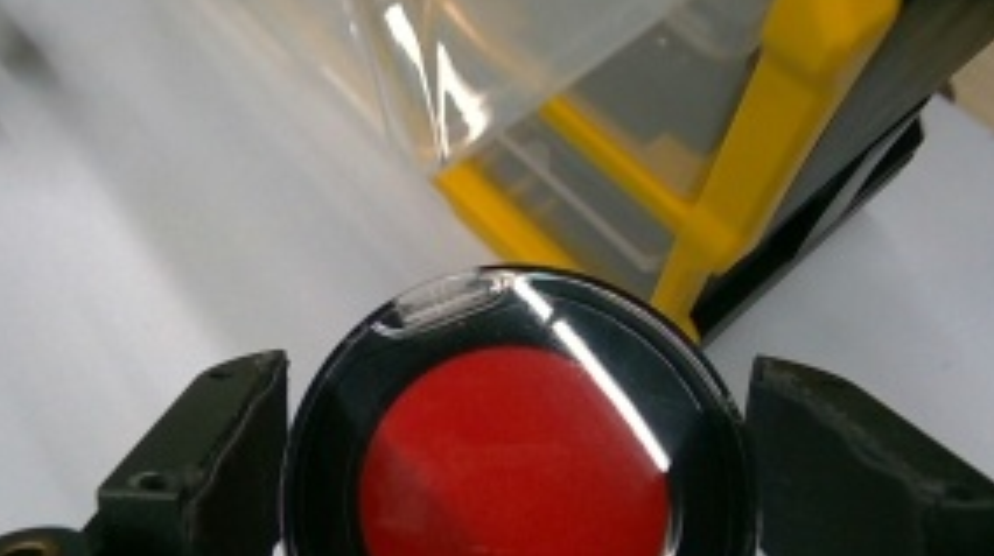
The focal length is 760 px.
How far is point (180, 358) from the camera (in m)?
0.352
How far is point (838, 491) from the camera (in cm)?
7.7
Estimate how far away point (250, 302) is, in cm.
36.0
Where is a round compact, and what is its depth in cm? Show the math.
Pixel: (516, 508)
Opposite edges: (285, 508), (754, 508)
Apparent size = 754 − 285 = 469 px
Actual size ≈ 5.1 cm
Depth = focal length × actual size ÷ apparent size = 760 × 5.1 ÷ 469 = 8.3 cm
